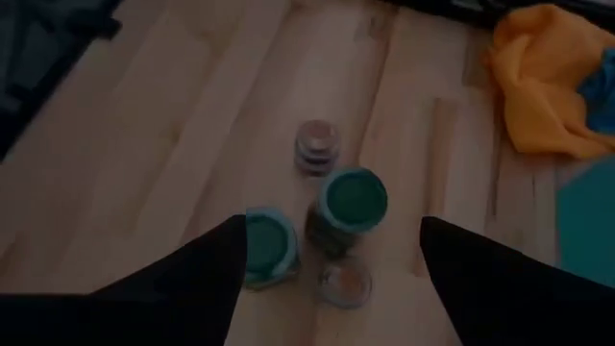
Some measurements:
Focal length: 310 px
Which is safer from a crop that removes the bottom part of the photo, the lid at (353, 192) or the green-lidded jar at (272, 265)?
the lid
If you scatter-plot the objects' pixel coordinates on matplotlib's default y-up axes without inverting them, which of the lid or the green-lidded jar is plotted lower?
the lid
